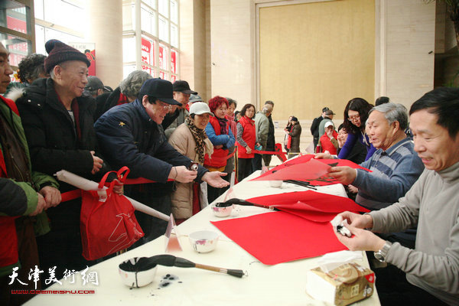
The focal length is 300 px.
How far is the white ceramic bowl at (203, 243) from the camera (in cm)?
124.0
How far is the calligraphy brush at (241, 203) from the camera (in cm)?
181.4
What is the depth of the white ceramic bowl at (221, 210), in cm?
169.6
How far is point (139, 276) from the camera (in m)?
0.97
